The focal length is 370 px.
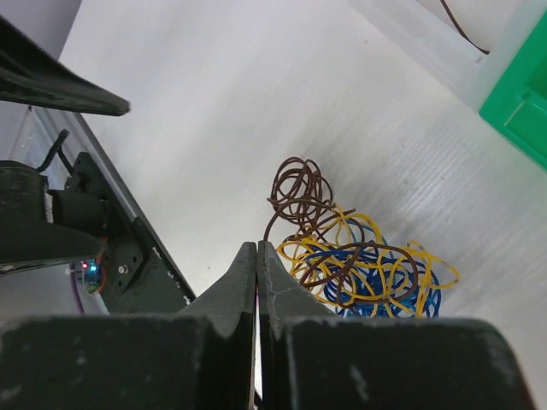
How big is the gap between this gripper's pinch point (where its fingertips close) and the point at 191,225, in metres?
0.23

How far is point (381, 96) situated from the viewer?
0.863ft

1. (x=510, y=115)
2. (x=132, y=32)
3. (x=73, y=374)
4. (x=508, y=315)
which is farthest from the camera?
(x=132, y=32)

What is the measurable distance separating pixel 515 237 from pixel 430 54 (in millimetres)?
115

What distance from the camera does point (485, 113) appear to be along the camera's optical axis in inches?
7.76

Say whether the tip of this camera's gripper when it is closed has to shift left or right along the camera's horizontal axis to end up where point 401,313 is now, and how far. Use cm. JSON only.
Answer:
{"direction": "right", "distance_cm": 8.1}

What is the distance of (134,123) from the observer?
1.416ft

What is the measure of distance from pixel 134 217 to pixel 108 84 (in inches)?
7.44

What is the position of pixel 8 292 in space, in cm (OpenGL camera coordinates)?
(-46.0, -15.2, -61.8)

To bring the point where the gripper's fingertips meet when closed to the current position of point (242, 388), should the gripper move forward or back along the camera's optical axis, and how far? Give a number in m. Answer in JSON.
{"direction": "back", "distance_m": 0.091}

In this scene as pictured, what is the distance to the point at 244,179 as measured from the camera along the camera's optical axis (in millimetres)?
330

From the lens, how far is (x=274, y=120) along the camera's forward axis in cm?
31.5

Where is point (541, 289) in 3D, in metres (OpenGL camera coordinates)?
(0.147, -0.046, -0.206)

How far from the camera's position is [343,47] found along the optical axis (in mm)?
282

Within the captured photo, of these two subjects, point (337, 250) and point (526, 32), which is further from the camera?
point (337, 250)

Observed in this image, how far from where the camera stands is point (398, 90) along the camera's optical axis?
0.840ft

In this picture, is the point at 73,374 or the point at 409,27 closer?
the point at 73,374

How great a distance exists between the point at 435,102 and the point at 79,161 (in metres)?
0.43

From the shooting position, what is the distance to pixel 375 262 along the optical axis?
22.3cm

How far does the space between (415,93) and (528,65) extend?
0.09m

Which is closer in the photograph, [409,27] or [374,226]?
[409,27]

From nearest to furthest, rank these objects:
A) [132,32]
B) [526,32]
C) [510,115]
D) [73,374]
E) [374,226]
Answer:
[73,374], [526,32], [510,115], [374,226], [132,32]

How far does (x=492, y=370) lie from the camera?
0.102 ft

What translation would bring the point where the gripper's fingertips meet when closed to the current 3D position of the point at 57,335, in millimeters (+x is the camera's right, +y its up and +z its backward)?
(-12, 6, 117)

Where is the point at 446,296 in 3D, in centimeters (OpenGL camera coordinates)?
(10.7, -5.7, -23.2)

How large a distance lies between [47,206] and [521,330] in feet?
1.36

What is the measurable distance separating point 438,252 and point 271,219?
125 millimetres
